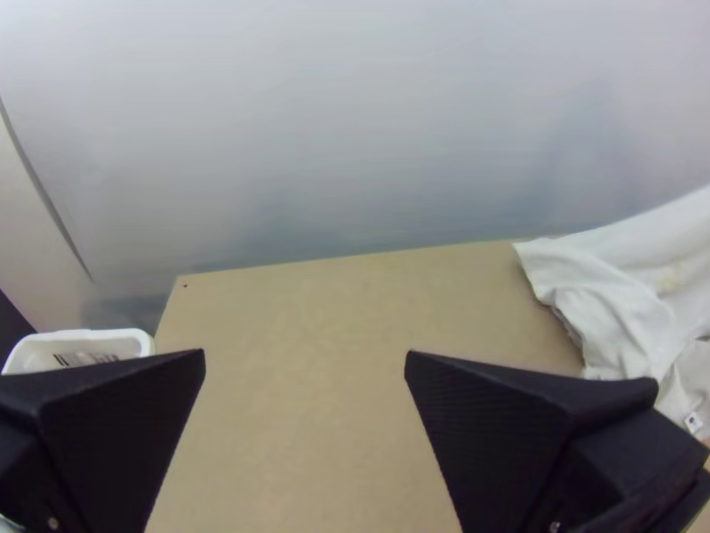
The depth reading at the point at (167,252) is 64.0 cm.
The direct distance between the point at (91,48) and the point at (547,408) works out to 67.7 cm.
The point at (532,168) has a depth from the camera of 56.6 cm.
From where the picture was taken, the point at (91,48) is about 35.0 cm away.
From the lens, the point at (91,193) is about 53.4 cm away.
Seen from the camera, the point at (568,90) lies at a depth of 46.5 cm.
